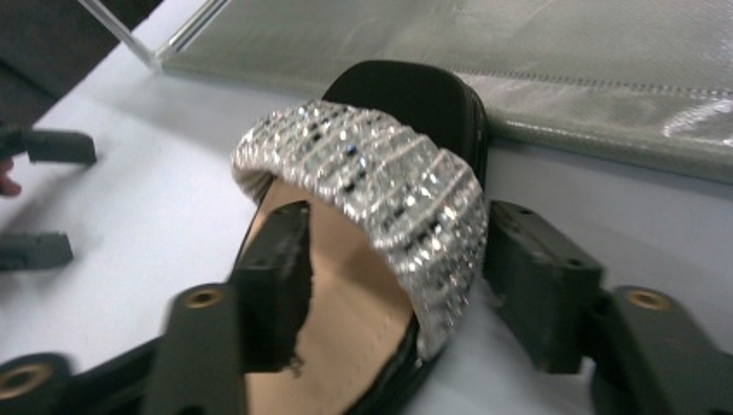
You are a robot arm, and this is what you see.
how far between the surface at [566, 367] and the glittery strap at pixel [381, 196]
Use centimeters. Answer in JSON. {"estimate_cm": 5.0}
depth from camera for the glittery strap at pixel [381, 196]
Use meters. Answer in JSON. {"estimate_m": 0.086}
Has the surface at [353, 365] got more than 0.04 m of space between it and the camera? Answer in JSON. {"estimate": true}
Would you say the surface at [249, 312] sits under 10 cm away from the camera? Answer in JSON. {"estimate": true}
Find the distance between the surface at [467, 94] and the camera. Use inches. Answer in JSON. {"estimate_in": 4.8}
